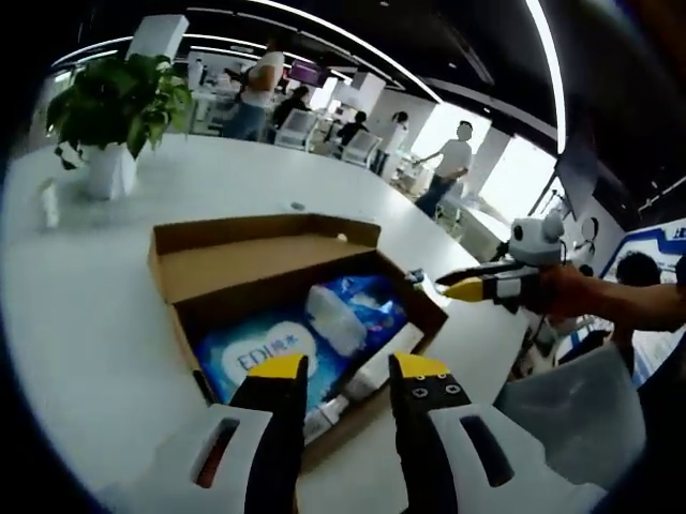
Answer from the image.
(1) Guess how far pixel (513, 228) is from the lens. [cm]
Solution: Relative to the camera, pixel (513, 228) sits at a depth of 25.9 cm.
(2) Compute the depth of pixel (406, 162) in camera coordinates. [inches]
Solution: From where the picture was taken, pixel (406, 162) is about 174.0 in away.
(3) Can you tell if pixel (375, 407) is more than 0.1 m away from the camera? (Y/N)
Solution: Y
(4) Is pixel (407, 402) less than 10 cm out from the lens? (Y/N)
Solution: Y
